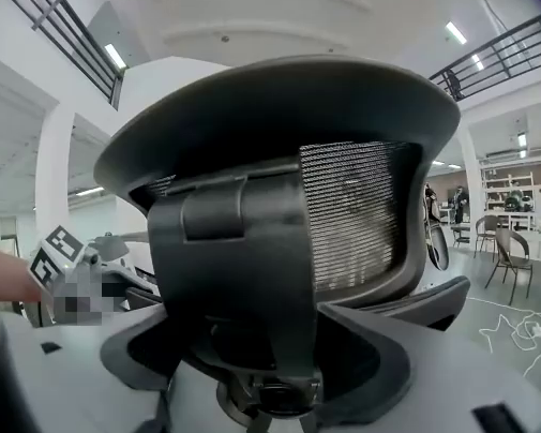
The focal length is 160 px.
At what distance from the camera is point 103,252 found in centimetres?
52.2

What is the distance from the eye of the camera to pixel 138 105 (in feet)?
4.992

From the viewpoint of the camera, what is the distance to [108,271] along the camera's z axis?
0.174 m

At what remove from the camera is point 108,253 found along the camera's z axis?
55.3 cm
